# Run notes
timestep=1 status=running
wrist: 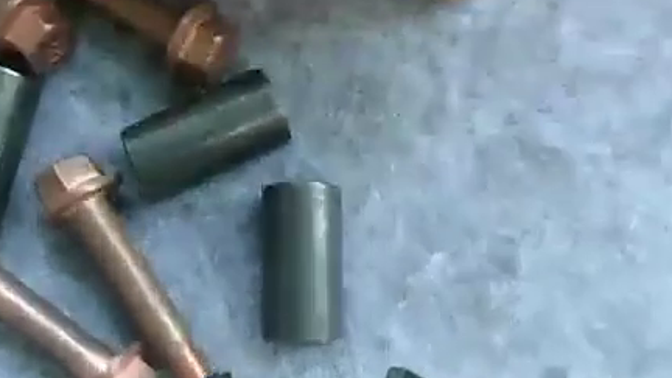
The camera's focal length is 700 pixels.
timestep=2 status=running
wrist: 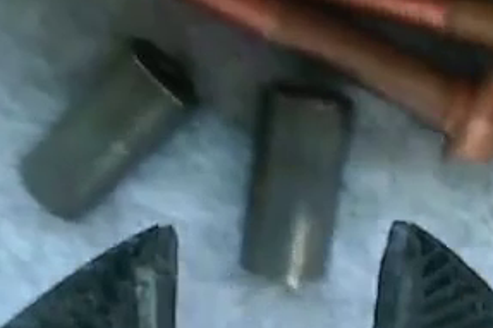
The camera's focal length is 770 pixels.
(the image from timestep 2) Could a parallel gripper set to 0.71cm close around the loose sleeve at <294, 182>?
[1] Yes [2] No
2
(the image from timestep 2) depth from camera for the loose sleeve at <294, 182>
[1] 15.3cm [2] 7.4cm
1
